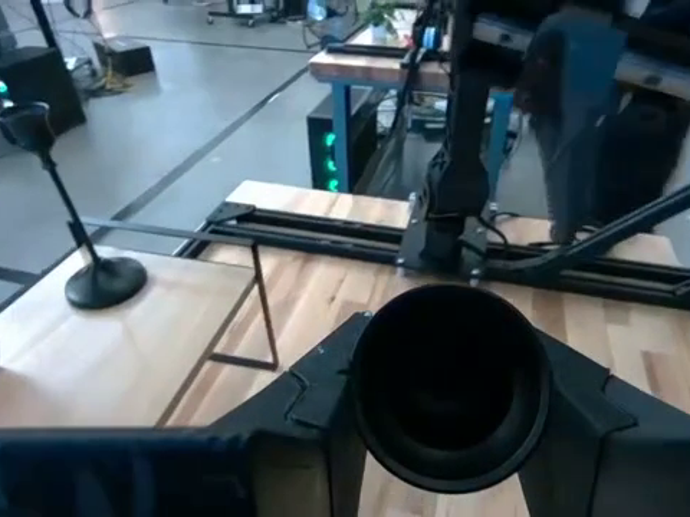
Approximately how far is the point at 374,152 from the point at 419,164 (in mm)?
548

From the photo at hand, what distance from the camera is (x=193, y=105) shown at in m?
3.74

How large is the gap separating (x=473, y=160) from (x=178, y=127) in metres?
3.21

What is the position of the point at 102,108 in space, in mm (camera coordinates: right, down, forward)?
(-1842, -1149, 3737)

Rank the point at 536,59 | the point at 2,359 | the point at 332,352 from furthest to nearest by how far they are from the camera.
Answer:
the point at 2,359 > the point at 536,59 > the point at 332,352

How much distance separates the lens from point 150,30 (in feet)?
16.47

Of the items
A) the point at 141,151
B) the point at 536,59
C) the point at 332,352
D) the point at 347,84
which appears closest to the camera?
the point at 332,352

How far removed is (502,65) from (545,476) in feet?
0.62

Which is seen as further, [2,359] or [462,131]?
[462,131]

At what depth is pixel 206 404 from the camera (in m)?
0.53

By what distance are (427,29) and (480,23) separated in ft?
4.97

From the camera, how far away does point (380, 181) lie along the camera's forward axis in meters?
2.37

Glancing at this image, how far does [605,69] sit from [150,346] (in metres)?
0.38

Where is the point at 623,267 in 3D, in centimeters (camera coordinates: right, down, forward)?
(41.2, 1.4, 65.1)

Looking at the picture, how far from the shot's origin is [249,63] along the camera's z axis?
4.63 m

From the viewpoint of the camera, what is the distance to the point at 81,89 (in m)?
3.88

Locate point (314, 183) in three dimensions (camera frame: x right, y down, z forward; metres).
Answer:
(-0.139, -0.351, 2.199)

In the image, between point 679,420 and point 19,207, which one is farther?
point 19,207

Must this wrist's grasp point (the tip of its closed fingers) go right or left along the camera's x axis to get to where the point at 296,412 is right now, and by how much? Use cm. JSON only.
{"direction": "left", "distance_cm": 2.7}

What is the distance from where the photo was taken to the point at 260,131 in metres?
3.29

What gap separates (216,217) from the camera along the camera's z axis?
0.78m

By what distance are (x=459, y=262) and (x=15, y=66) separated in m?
3.45

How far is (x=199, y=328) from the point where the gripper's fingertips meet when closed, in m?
0.34

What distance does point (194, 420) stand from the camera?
51.4cm

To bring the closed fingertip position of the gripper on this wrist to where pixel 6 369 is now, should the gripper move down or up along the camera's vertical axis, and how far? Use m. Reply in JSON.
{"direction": "down", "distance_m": 0.066}

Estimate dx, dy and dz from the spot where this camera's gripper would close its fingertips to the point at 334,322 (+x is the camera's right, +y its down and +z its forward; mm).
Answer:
(-34, 66, 520)

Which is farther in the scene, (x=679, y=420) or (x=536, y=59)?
(x=536, y=59)
